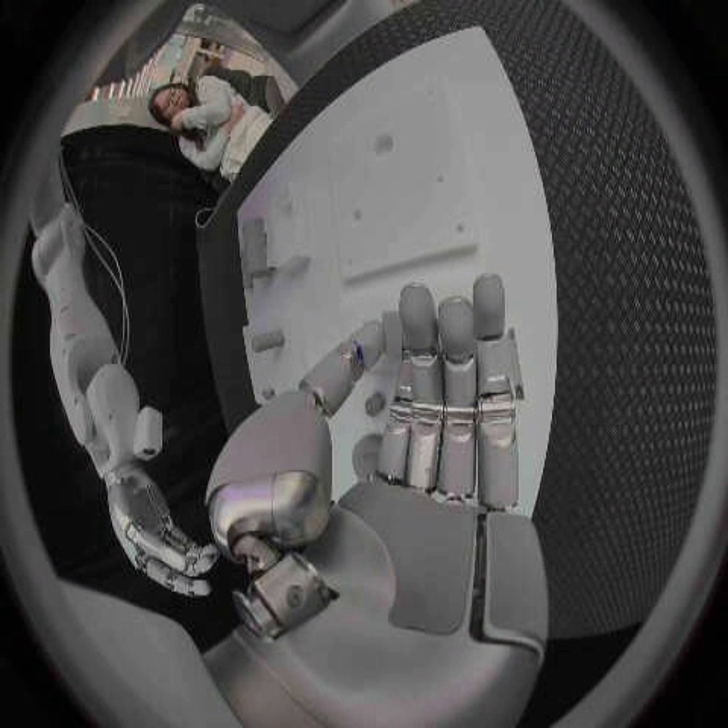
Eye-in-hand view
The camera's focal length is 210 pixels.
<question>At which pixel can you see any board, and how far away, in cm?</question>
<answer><455, 152>, 10.3 cm</answer>
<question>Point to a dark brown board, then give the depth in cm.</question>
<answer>No dark brown board in view, so I can't say.</answer>
